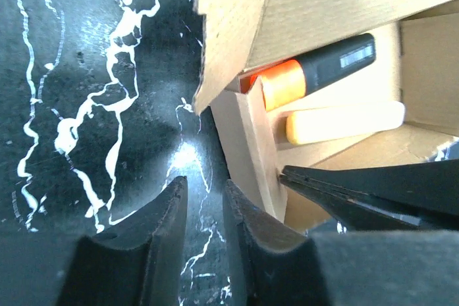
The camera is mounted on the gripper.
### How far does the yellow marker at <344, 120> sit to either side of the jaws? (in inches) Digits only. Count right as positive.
4.1

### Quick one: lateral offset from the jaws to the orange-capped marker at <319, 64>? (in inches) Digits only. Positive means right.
3.0

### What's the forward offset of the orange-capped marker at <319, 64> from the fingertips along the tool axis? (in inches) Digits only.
3.3

